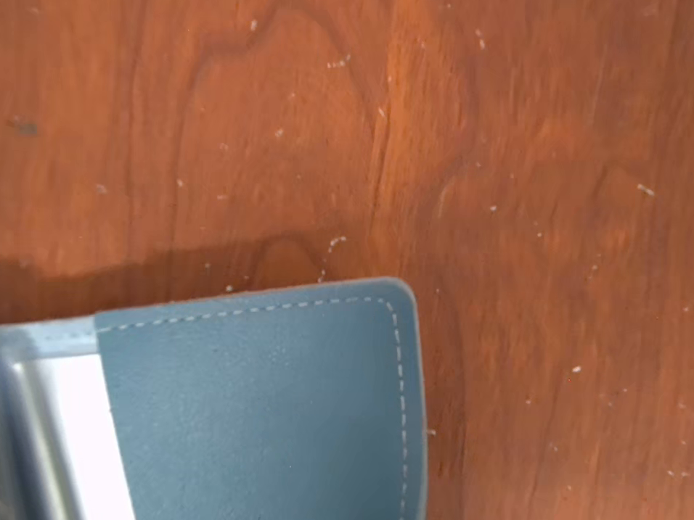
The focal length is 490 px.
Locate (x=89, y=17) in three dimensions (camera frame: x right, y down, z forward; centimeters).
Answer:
(-5.0, -4.4, 10.4)

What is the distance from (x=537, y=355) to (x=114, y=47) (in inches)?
4.31

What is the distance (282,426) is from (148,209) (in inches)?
1.99

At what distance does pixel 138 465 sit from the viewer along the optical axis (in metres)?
0.096

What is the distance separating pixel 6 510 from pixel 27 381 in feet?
0.079

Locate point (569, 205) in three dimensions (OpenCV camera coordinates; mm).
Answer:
(52, -12, 112)

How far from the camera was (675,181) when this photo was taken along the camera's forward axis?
11.4 centimetres

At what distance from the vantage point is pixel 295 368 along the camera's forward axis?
88mm

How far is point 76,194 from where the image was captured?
4.12 inches

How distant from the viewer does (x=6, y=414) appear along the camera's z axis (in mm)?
97

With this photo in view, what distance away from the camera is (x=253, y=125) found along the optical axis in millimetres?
107

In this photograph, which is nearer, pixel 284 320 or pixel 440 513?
pixel 284 320

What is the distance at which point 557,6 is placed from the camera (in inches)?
4.37

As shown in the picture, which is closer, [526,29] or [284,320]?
[284,320]

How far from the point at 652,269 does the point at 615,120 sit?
0.034m

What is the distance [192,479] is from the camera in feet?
0.308

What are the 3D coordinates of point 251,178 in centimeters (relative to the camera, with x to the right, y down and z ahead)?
(-2.0, -1.5, 10.7)

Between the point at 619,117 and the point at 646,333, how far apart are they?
4.9cm

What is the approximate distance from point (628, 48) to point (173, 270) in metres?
0.111

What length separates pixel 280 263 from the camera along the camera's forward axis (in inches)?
4.23
